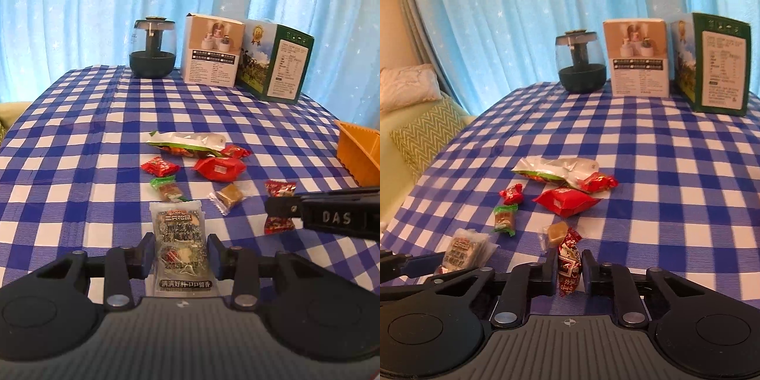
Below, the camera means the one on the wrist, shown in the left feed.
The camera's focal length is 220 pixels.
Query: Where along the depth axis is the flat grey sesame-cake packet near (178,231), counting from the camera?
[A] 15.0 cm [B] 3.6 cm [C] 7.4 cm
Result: A
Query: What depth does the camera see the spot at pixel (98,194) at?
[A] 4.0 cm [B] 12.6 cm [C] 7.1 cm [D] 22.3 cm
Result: D
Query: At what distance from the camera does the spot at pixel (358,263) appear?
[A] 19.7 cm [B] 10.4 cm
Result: A
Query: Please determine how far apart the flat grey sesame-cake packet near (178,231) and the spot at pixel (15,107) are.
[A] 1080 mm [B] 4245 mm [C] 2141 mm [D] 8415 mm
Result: A
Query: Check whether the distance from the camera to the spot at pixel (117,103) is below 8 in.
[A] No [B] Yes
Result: A
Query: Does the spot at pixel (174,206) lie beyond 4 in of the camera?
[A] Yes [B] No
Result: A
